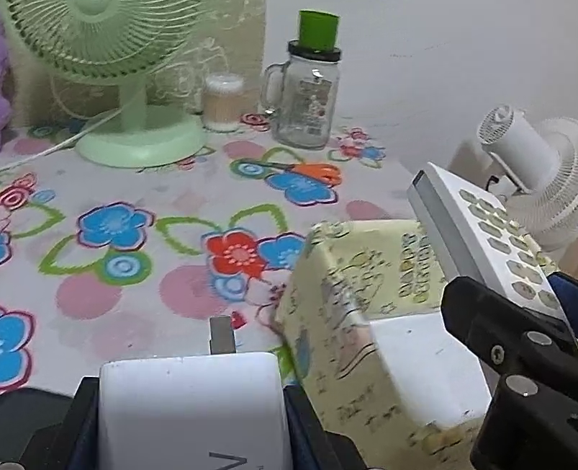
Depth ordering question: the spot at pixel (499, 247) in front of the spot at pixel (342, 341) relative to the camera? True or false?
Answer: true
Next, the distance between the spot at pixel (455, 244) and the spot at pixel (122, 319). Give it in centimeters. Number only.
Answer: 25
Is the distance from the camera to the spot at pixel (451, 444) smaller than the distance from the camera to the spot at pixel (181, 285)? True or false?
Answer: true
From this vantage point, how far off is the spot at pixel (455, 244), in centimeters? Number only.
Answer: 15
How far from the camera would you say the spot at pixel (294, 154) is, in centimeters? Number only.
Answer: 58
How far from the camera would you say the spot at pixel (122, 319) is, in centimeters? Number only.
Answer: 31
